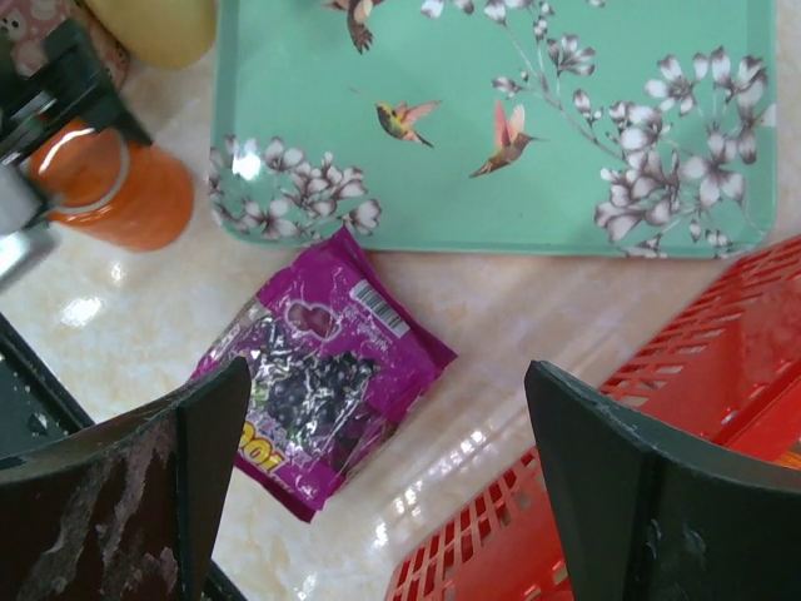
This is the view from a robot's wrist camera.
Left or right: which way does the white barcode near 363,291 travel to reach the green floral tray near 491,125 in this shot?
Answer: right
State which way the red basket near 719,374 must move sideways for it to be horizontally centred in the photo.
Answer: left
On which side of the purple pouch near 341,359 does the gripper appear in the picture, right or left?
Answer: right
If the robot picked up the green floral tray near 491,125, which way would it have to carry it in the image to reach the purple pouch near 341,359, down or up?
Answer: down
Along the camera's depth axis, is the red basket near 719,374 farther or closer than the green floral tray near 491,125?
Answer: closer
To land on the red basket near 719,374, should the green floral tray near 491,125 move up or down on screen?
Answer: down
